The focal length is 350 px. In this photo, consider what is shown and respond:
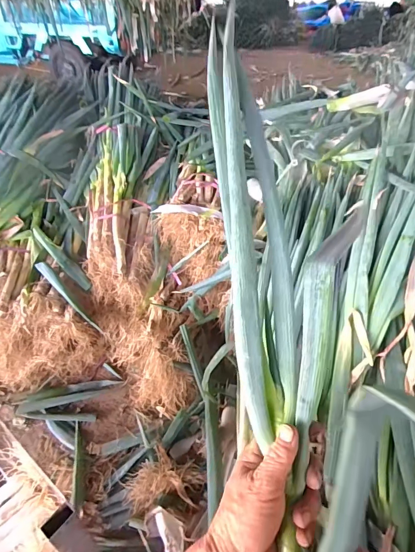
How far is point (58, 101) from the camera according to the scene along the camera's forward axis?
3.964 ft

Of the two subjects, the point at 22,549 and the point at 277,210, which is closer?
the point at 277,210

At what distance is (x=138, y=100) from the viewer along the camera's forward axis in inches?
49.82

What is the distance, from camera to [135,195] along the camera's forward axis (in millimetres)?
1186

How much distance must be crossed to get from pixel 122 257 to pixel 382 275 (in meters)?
0.703

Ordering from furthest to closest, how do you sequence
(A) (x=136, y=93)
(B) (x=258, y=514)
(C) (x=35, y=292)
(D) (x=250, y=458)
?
(A) (x=136, y=93), (C) (x=35, y=292), (D) (x=250, y=458), (B) (x=258, y=514)

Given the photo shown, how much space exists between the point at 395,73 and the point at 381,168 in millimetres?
567

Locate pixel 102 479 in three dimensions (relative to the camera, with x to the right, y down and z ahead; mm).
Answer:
(-240, 467, 795)

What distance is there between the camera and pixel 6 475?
0.612m

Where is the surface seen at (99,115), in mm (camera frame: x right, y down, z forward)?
(-380, -565, 1223)

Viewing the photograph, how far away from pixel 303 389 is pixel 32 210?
1.124 meters

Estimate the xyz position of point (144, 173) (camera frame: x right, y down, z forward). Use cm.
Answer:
(-21.9, -35.7, 121.4)

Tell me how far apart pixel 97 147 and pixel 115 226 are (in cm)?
33.8

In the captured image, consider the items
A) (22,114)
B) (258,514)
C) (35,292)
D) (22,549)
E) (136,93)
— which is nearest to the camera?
(258,514)

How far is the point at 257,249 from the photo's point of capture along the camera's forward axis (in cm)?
102.8

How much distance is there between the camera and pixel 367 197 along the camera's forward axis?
2.786 feet

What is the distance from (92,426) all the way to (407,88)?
135.8 cm

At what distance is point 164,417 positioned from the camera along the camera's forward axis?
0.936 meters

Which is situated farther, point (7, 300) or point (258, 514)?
point (7, 300)

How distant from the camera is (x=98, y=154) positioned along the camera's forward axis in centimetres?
119.8

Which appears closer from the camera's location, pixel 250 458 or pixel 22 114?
pixel 250 458

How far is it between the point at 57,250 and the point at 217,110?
830 millimetres

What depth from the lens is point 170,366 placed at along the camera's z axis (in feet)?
3.104
